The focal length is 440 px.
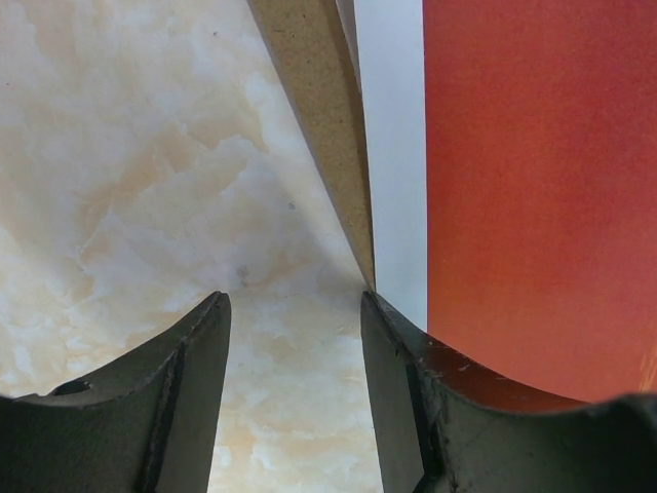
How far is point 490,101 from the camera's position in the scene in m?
0.123

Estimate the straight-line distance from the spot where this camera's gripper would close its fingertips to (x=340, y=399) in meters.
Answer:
0.047

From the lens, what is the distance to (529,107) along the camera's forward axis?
4.85 inches

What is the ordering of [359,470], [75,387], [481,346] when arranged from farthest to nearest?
[359,470] > [481,346] > [75,387]

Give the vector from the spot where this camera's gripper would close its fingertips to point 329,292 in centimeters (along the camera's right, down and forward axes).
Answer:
(1.1, -0.4, 0.3)

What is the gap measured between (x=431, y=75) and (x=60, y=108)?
11.2 centimetres

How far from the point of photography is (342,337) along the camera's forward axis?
15.9 centimetres

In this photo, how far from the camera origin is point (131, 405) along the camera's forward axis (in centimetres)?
6.0

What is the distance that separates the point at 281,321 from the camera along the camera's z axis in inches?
6.23

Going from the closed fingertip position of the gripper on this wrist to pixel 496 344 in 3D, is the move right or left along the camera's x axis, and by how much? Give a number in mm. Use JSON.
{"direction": "right", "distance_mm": 68}

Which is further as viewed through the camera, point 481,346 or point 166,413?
point 481,346

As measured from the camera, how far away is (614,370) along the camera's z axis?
15.3 centimetres

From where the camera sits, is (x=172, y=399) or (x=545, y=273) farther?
(x=545, y=273)

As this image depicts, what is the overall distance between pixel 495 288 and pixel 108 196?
130mm

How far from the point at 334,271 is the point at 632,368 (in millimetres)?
103

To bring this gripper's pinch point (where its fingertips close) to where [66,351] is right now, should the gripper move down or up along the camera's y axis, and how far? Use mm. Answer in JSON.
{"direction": "down", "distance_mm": 23}

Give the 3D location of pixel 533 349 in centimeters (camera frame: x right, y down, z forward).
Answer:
(6.8, 3.4, 15.3)

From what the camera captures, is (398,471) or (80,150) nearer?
(398,471)

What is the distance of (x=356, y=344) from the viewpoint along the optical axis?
16.0 cm

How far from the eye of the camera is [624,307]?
0.144m

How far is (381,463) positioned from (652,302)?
0.097 m

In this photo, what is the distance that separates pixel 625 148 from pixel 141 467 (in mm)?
138

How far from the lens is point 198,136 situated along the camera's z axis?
13.3 centimetres

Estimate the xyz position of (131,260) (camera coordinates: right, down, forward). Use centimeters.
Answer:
(-7.0, 0.5, 15.2)

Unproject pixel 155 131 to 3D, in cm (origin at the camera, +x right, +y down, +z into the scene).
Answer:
(-5.4, -3.6, 13.4)

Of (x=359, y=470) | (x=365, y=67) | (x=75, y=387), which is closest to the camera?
(x=75, y=387)

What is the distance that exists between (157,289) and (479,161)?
0.115 metres
